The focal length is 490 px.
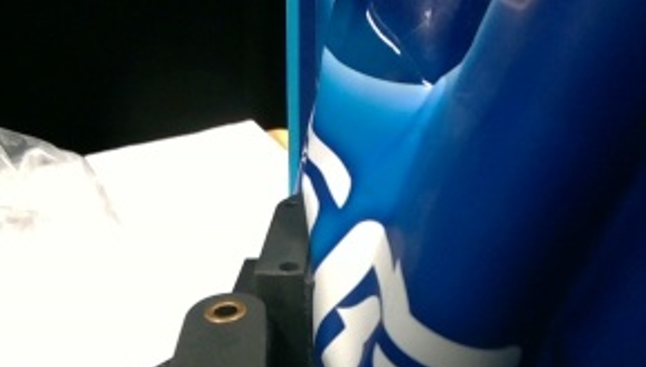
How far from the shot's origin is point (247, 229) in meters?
0.521

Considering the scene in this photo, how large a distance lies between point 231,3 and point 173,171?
0.796 ft

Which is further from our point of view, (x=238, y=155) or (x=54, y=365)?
(x=238, y=155)

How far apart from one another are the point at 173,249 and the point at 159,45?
0.963 ft

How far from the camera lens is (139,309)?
41.5cm

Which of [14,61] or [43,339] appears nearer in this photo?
[43,339]

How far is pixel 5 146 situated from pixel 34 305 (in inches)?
5.85

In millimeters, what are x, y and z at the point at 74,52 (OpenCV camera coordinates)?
(-294, -155, 594)

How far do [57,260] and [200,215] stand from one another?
0.141m

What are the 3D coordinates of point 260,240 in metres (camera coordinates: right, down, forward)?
(-0.064, 0.059, 0.508)

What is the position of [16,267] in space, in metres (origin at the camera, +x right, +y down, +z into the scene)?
(-0.269, 0.074, 0.439)

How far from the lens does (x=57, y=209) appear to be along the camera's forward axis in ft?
1.547

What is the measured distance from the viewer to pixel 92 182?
454 mm

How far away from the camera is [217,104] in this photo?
0.721 m

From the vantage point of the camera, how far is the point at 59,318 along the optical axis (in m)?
0.401

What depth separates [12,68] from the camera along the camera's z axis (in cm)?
57.1

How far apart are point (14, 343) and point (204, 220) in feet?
0.660

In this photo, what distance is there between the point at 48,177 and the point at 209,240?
156 mm

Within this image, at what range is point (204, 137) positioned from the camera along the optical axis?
67.0 cm

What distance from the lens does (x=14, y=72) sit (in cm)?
57.4

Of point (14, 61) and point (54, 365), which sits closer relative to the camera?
point (54, 365)
